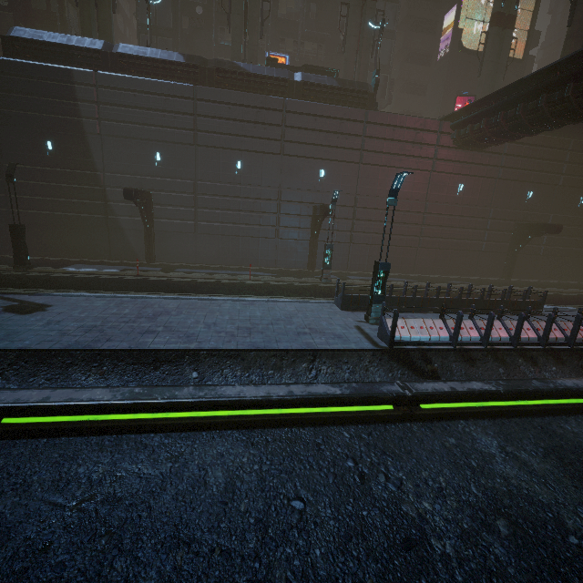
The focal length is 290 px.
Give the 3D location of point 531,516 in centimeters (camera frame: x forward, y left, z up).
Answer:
(533, -439, -412)

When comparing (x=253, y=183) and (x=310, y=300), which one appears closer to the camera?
(x=310, y=300)

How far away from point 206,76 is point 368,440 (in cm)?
2326

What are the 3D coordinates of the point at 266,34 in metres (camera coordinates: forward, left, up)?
(29.08, 2.50, 25.67)

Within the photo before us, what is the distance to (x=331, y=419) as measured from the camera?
7375 mm

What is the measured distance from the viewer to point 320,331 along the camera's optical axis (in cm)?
1055

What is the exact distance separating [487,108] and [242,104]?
1606 centimetres

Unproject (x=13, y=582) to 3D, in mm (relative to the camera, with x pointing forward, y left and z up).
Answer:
(3883, 3707, -3877)

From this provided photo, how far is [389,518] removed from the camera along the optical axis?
5102mm

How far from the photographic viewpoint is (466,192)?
2411 cm

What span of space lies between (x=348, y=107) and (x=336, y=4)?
16640 mm

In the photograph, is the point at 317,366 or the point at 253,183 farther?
the point at 253,183

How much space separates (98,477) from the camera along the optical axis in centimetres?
546

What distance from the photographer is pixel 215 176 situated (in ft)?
68.7

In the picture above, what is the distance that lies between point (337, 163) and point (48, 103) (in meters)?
19.2

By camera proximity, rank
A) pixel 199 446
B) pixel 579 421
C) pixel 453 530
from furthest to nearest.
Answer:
pixel 579 421
pixel 199 446
pixel 453 530

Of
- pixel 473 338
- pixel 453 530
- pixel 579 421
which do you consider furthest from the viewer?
pixel 473 338

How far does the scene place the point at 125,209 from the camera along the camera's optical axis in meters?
20.4

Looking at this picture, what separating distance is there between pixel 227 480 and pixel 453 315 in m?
12.3

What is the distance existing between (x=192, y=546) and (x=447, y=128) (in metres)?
27.8

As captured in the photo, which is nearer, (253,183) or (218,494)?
(218,494)

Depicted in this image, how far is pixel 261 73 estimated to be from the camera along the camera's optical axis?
20.2 m

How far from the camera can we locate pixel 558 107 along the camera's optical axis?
15.0 m
